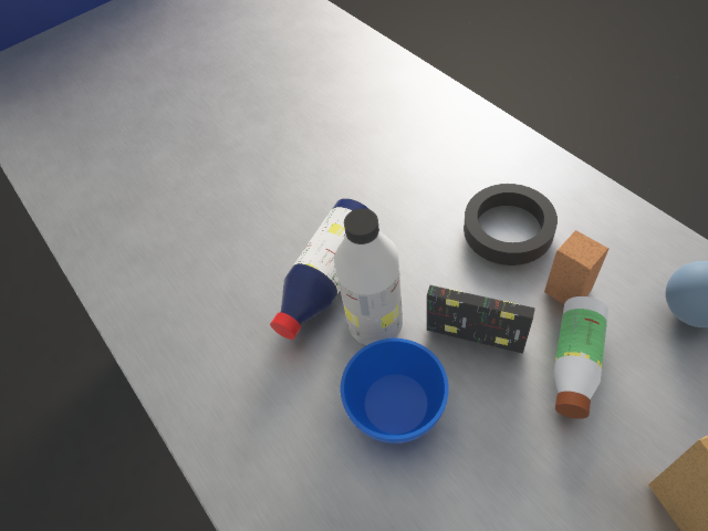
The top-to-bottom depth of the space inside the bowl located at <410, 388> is 1.6 inches.
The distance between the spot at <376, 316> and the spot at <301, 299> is 3.4 inches.
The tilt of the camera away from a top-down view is 36°.
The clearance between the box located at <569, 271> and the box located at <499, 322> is 2.6 inches.
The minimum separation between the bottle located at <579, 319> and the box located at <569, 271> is 0.3 inches.
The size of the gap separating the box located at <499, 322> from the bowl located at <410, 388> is 1.6 inches.
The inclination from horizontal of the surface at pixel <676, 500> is 90°.
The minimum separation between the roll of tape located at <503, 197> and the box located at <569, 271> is 1.2 inches.
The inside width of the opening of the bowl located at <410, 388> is 3.7 inches.
